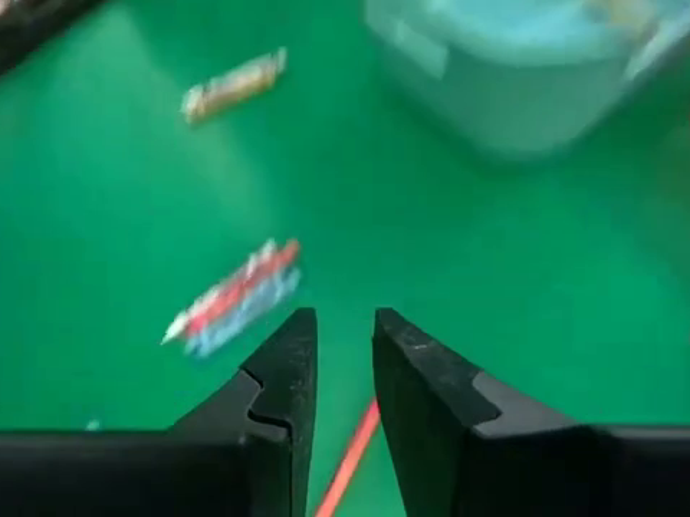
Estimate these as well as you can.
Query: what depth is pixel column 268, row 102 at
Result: 362 mm
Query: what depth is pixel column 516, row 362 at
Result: 258 mm
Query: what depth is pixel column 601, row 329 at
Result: 255 mm
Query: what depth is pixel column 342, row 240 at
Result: 306 mm
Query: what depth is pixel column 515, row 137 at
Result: 256 mm
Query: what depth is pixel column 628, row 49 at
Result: 186 mm
